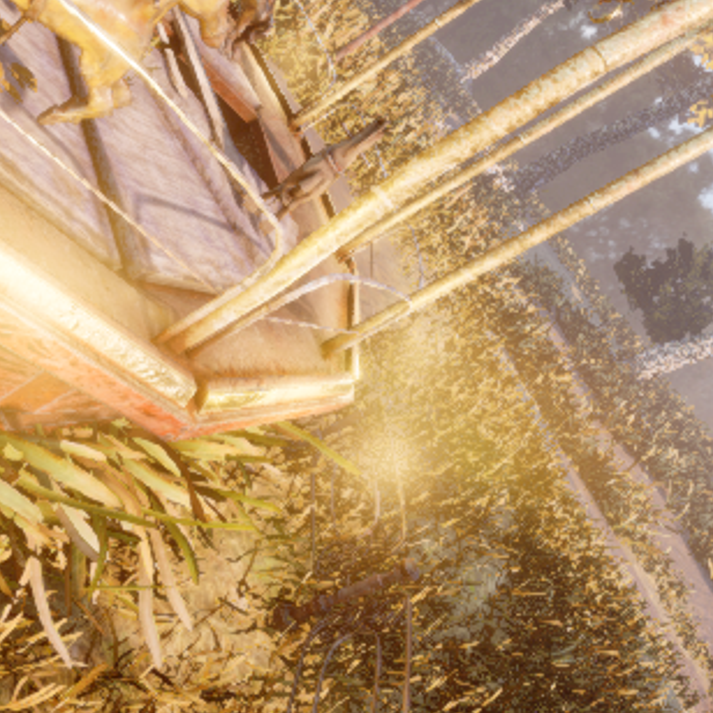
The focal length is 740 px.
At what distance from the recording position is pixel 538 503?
9712mm

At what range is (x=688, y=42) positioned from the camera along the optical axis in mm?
5667

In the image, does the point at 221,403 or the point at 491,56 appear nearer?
the point at 221,403

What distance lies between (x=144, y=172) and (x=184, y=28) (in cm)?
280

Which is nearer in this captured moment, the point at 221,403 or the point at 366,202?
the point at 366,202

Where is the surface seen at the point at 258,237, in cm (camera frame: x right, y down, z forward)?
(-68, -79, 484)

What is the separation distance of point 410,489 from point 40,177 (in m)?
5.99

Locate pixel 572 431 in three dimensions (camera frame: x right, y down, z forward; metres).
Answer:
(4.48, 1.60, 17.67)

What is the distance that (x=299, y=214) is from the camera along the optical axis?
6.36 m

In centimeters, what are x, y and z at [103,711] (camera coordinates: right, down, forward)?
(-129, 178, 360)

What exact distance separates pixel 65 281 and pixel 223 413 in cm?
88

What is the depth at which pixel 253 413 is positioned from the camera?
3192 mm

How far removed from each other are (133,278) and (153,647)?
178 centimetres

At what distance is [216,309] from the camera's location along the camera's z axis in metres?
2.68

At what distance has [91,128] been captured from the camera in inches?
131

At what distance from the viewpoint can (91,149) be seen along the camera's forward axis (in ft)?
10.8

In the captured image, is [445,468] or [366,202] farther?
[445,468]

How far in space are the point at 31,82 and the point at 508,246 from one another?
265 centimetres

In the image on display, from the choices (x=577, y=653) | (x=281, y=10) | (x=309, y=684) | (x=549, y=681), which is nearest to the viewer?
(x=309, y=684)

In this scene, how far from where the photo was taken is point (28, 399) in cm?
306

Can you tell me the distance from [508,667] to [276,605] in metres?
2.63

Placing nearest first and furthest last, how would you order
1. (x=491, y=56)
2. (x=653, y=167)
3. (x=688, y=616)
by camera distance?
1. (x=653, y=167)
2. (x=688, y=616)
3. (x=491, y=56)

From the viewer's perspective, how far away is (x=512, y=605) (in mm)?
8599
